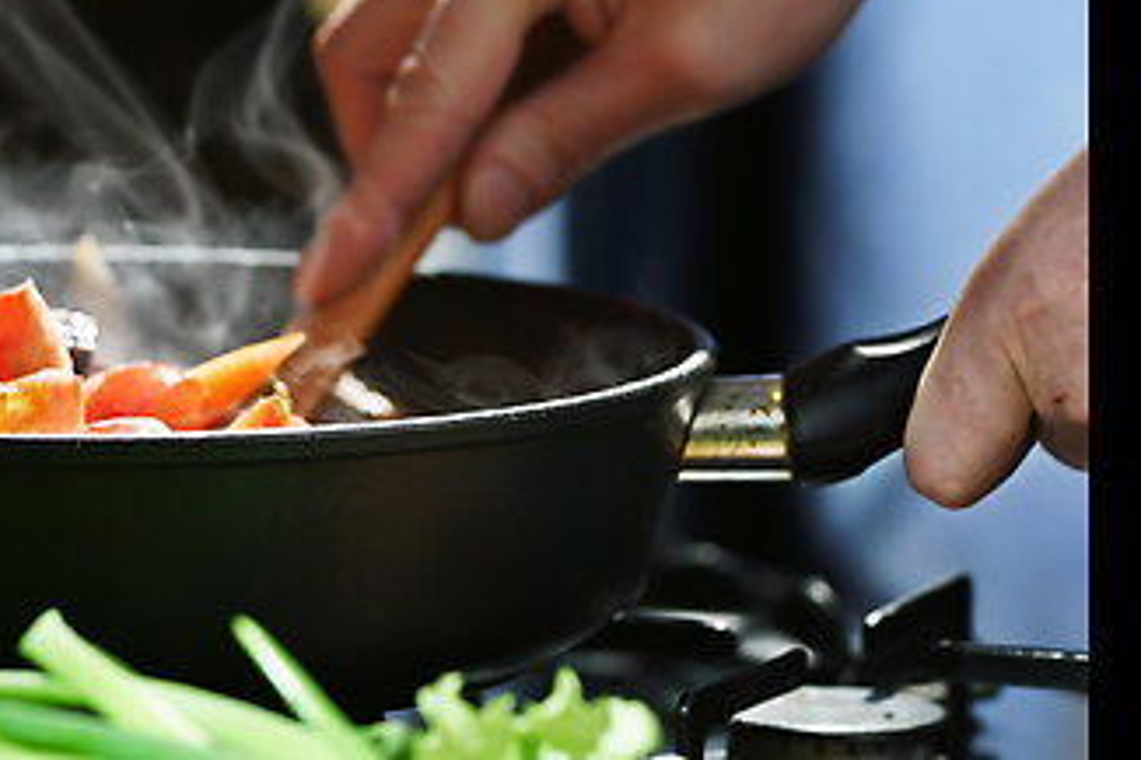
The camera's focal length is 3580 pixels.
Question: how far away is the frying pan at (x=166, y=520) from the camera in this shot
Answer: 713mm.

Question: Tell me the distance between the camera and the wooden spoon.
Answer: 948mm.

